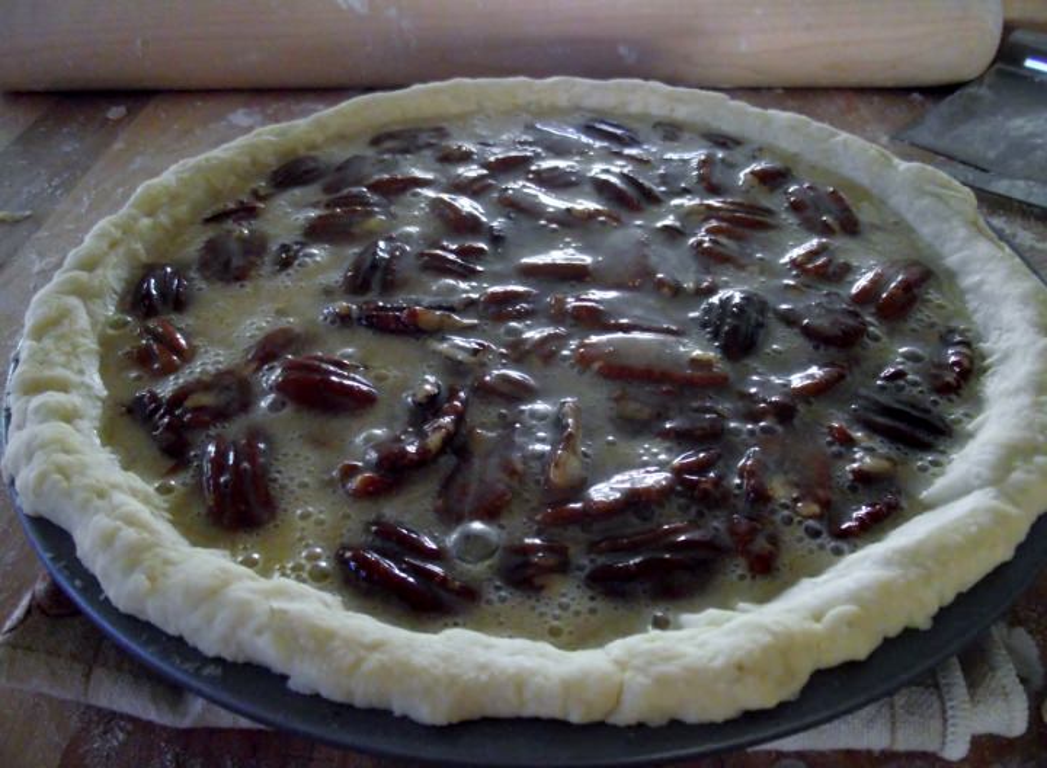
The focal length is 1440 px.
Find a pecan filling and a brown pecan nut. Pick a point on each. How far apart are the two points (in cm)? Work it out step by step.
Pecan filling: pixel (538, 377), depth ≈ 36.5 cm
Brown pecan nut: pixel (325, 384), depth ≈ 35.8 cm
Gap in the image plane ≈ 5.3 cm
Depth gap = 36.5 - 35.8 = 0.7 cm
Straight-line distance = √(gap in the image plane² + depth gap²) = √(5.3² + 0.7²) = 5.3 cm
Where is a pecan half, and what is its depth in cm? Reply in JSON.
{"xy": [649, 360], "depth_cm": 36.5}
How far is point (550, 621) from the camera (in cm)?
31.3
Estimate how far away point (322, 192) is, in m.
0.438
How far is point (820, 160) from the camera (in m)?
0.451
